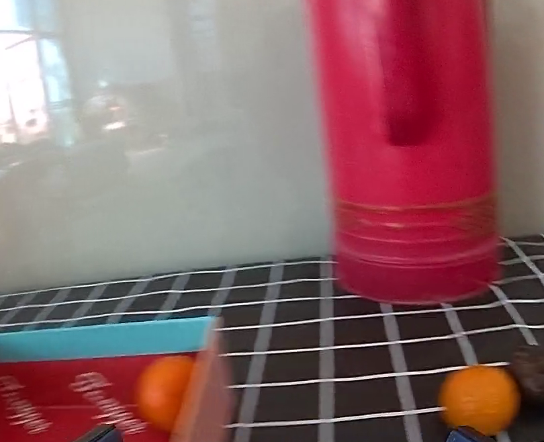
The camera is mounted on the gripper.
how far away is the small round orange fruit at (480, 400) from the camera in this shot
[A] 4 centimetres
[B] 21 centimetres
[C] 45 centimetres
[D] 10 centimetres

[B]

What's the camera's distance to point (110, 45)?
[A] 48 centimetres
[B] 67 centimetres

[A]

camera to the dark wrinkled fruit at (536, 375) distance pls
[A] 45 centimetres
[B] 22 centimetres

[B]

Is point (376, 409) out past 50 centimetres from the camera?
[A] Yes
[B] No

[B]

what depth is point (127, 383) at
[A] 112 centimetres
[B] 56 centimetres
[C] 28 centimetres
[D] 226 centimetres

[C]

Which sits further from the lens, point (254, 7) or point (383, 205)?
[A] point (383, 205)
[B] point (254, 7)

[B]

